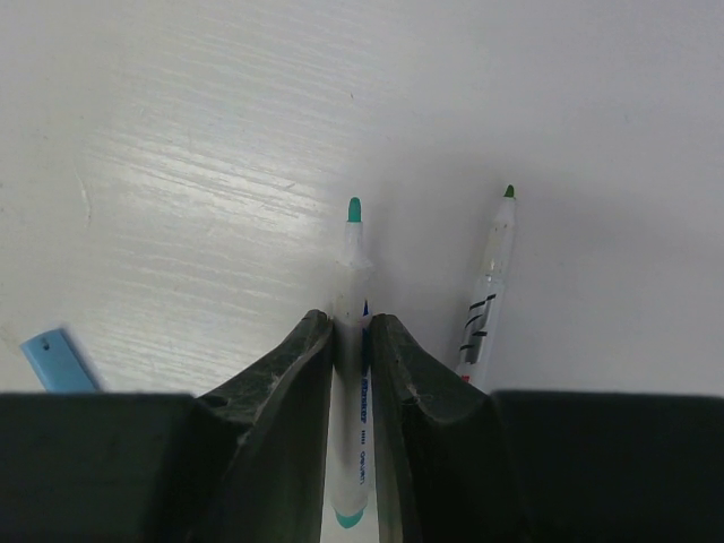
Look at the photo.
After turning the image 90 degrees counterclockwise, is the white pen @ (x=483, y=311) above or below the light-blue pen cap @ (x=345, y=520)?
above
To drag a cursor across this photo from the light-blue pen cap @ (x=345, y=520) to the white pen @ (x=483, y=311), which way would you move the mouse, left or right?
right
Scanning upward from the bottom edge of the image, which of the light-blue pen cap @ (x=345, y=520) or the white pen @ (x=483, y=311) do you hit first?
the light-blue pen cap
